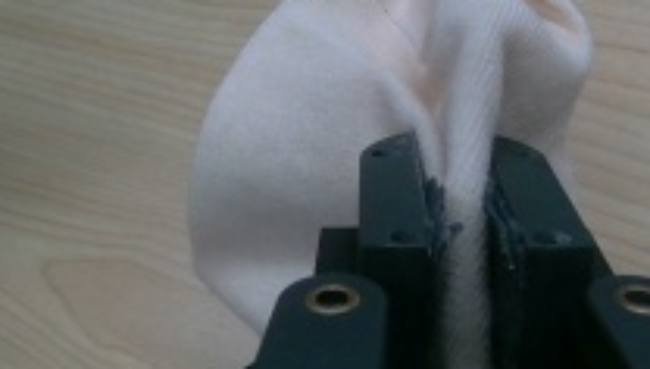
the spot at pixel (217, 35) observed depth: 23.8 cm
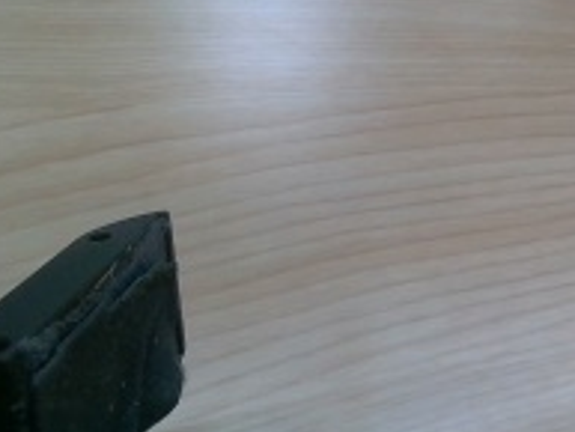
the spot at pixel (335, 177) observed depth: 16.9 cm
